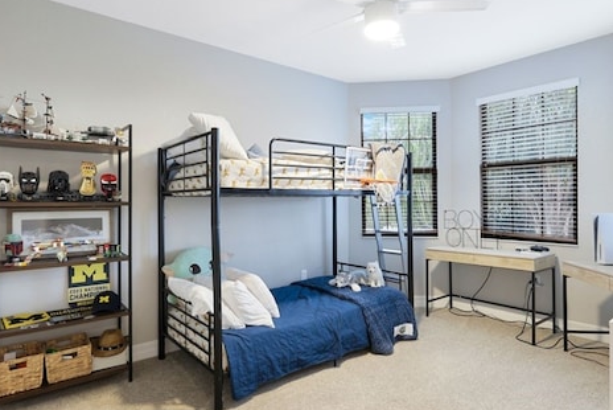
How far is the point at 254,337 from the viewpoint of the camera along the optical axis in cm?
246

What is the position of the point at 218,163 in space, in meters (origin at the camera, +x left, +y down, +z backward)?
(0.56, -0.26, -2.36)

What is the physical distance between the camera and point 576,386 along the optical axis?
2.57m

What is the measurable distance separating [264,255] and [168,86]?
6.02 ft

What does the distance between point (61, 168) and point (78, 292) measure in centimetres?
92

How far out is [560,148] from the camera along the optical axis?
376cm

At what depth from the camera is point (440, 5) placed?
88.7 inches

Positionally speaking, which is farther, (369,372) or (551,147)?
(551,147)

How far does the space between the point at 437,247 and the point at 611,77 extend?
86.2 inches

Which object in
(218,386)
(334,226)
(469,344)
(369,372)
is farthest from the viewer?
(334,226)

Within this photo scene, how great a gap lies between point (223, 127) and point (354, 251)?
251cm

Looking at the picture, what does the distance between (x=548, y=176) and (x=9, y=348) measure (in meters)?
4.78

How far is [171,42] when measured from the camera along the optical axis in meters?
3.23

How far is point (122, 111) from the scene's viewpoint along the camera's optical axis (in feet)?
9.79

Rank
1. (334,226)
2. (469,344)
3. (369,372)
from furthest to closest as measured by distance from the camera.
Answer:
1. (334,226)
2. (469,344)
3. (369,372)

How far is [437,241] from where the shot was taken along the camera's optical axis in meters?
4.49

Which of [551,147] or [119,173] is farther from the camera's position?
[551,147]

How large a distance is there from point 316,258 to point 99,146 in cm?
255

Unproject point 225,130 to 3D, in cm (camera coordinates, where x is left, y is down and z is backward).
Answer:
(58, -53, -268)

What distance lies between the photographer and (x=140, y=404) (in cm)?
235

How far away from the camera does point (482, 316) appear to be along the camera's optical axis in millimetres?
4088

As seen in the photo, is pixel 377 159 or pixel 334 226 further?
pixel 334 226

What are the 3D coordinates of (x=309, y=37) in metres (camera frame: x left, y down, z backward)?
(-0.03, -1.48, -3.33)
